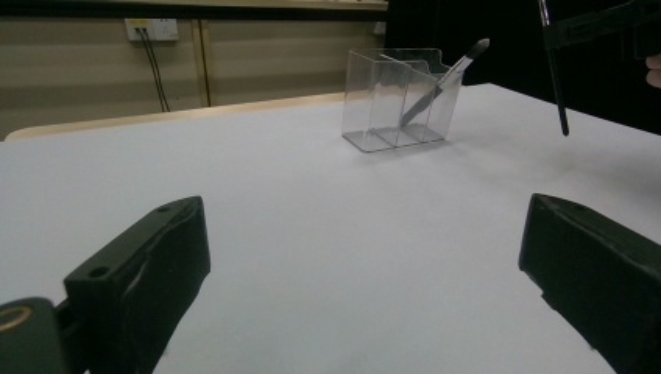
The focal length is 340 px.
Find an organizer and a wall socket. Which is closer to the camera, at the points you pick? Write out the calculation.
Organizer: pixel (398, 105), depth ≈ 36.6 cm
Wall socket: pixel (161, 30), depth ≈ 127.0 cm
Compare the depths: 36.6 < 127.0
Answer: organizer
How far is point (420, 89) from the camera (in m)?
0.37
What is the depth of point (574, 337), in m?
0.20
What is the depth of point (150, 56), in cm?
129.9
